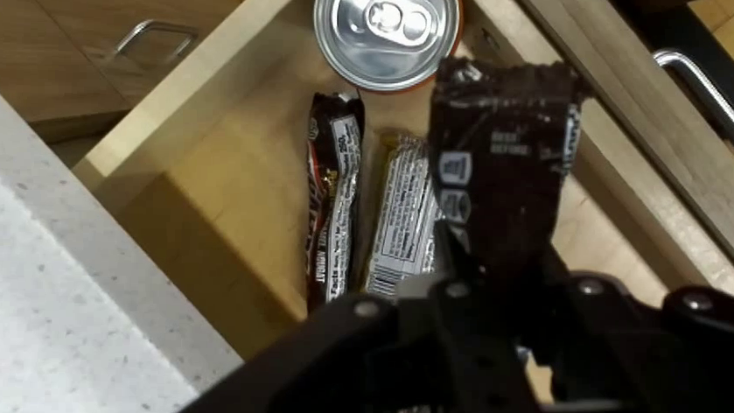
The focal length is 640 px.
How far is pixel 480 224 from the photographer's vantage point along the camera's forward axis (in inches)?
5.43

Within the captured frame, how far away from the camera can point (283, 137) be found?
0.35 m

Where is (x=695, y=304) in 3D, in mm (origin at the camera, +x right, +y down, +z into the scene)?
(62, 18, 120)

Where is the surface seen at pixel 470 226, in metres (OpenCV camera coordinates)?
(0.022, 0.004, 0.139)

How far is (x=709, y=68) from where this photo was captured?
0.92 metres

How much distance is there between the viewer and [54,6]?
0.41 meters

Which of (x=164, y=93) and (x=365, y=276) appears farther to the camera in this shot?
(x=365, y=276)

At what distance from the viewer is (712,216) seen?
0.23 meters

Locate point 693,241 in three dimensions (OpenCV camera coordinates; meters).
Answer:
(0.128, 0.013, 0.250)

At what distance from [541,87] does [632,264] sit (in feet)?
0.82

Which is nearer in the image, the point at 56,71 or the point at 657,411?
the point at 657,411

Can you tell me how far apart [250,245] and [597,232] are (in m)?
0.19

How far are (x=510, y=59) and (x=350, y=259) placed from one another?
128mm

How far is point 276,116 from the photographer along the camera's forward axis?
0.35 m

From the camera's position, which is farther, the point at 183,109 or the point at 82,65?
the point at 82,65

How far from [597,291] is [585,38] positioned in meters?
0.13

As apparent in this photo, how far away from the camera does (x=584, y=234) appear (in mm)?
346

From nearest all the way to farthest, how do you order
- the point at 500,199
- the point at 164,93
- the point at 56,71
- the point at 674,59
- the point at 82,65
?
the point at 500,199 → the point at 164,93 → the point at 674,59 → the point at 56,71 → the point at 82,65

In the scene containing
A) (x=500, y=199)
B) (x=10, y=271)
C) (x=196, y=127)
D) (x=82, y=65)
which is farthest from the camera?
(x=82, y=65)

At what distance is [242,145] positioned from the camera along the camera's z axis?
1.173ft

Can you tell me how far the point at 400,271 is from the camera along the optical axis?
0.32m

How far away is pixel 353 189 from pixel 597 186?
0.13 meters

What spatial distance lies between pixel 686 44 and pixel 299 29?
2.631 feet
